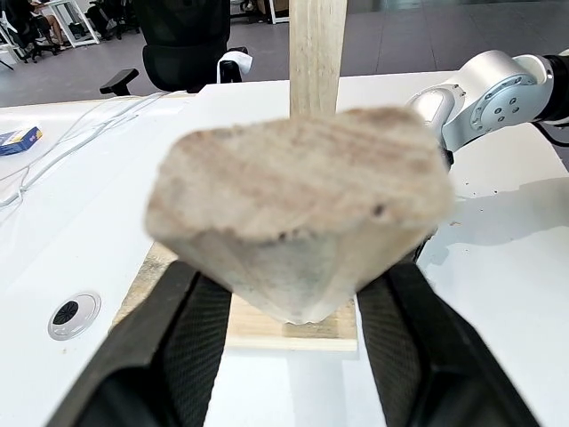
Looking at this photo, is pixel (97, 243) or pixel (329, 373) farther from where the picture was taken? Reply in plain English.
Pixel (97, 243), by depth.
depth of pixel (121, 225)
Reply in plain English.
Roughly 37.4 cm.
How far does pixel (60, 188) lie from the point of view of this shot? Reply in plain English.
Roughly 45.2 cm from the viewpoint.
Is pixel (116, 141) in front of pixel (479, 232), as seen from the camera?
Nope
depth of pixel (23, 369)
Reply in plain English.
About 25.4 cm.
